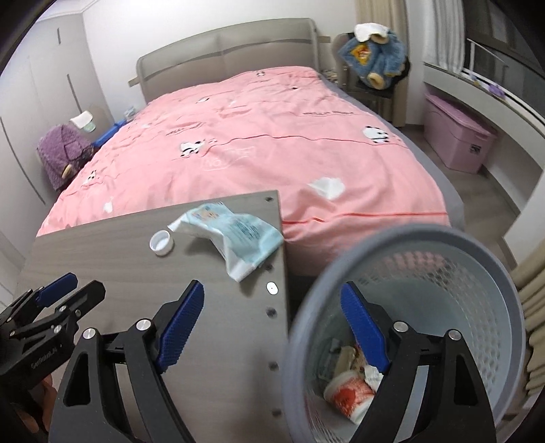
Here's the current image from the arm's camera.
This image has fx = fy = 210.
Estimate depth: point (332,272). I need it in centimetres.
=> 15.9 cm.
Give the depth of point (336,347) relative to the camera. I need it in centimetres.
=> 31.4 cm.
How far from the camera would you say point (374,74) is in centimetres?
=> 89.2 cm.
Which of the two, point (258,107) or point (260,178), is further from the camera?
=> Point (258,107).
